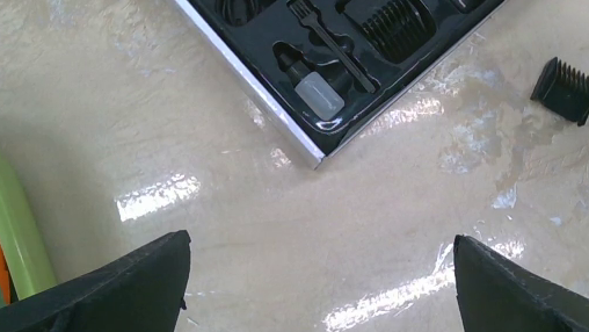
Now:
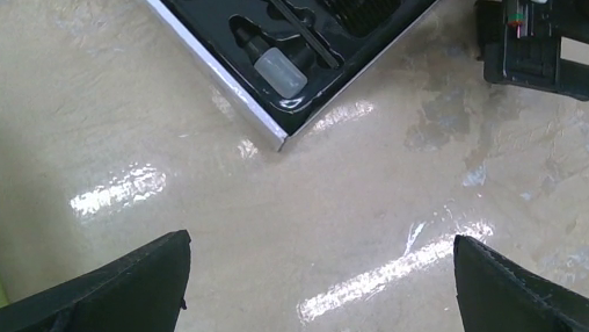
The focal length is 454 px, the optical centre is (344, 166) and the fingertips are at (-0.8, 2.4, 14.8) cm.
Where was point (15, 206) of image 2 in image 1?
[72, 212]
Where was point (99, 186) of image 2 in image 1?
[147, 197]
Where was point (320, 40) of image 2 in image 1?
[358, 65]
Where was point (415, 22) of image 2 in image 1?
[450, 49]
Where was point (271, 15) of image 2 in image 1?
[313, 41]
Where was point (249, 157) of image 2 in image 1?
[287, 174]
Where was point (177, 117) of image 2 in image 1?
[220, 134]
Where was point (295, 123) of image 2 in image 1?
[331, 144]
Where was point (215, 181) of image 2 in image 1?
[253, 196]
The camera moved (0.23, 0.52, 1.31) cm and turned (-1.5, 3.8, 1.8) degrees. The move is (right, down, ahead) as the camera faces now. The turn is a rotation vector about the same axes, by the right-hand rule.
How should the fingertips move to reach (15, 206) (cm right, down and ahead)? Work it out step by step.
In image 1: (72, 212)
Lens distortion: small
Corrected for the turn = (72, 212) rotated by (1.5, -3.8, -1.8) degrees = (32, 211)
Shift in x = 32 - 15 = 17 px
Pixels from centre = 32 - 344 = -312 px
Depth = (focal length · move right - pixels from centre · move ahead) / shift = (454 · 0.23 - (-312) · 1.31) / 17 = (104.42 - (-408.72)) / 17 = 513.14 / 17 = 30.2 cm
Right of the camera ≈ -22.3 cm
Down from the camera ≈ 2.7 cm
From the fingertips = (right, down, depth) - fingertips = (-22.3, 2.7, 30.2) - (-0.8, 2.4, 14.8) = (-21.5, 0.3, 15.4) cm
Would closing now pinch that exact spot? no
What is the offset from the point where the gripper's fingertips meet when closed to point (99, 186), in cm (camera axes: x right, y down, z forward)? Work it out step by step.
In image 1: (147, 197)
Lens distortion: small, but the shift is too small to rely on once the turn is undone
Depth ≈ 30.4 cm
Right of the camera ≈ -16.6 cm
Down from the camera ≈ 1.4 cm
From the fingertips = (right, down, depth) - fingertips = (-16.6, 1.4, 30.4) - (-0.8, 2.4, 14.8) = (-15.8, -1.0, 15.6) cm
Would closing now pinch that exact spot? no
